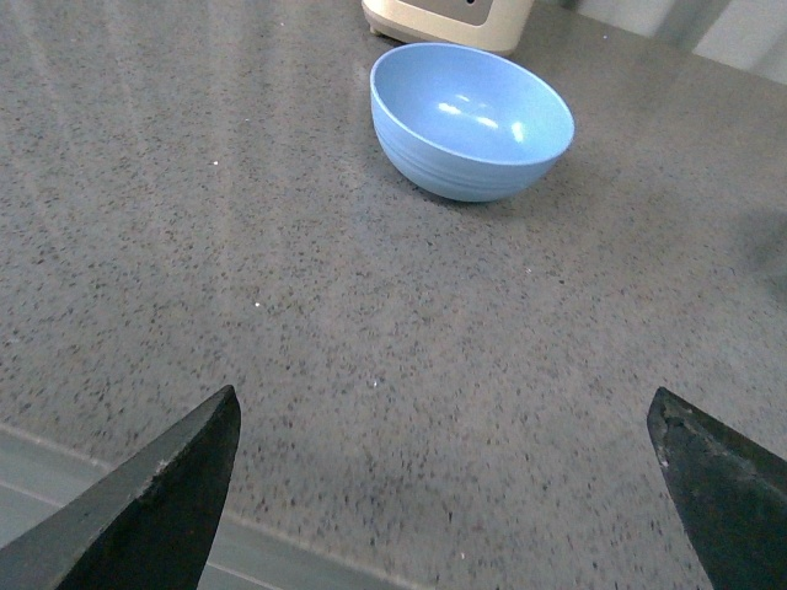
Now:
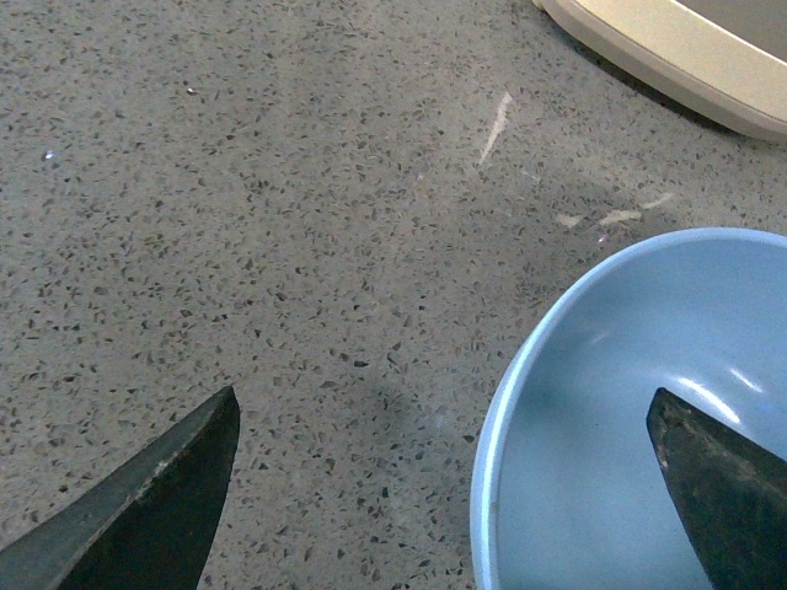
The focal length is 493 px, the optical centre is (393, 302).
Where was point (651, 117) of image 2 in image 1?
hidden
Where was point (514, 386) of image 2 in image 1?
[374, 66]
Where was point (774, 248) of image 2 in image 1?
[455, 49]
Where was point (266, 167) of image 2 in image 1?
[267, 81]
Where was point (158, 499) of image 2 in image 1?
on the gripper
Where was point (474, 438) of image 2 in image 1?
[376, 151]
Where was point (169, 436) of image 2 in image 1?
on the gripper
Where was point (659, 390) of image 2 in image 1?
on the gripper
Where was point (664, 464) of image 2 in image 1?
on the gripper
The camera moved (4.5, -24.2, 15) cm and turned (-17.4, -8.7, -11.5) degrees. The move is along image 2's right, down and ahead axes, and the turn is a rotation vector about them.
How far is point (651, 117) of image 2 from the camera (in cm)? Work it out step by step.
Match in image 1: hidden, so can't triangulate
Depth by eye: about 19.8 cm
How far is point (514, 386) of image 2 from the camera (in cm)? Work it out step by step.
Match in image 1: (374, 66)
Lens distortion: small
Corrected for the turn = (374, 66) rotated by (17.4, 8.7, 11.5) degrees = (531, -153)
Parallax in y = -153 - 386 = -539 px
Pixels from centre = -153 - 302 = -455 px
Depth = (focal length * move down - pixels from centre * move ahead) / parallax = (493 * (-24.2) - (-455) * 15) / (-539) = (-11930.6 - (-6825)) / (-539) = -5105.6 / (-539) = 9.5 cm
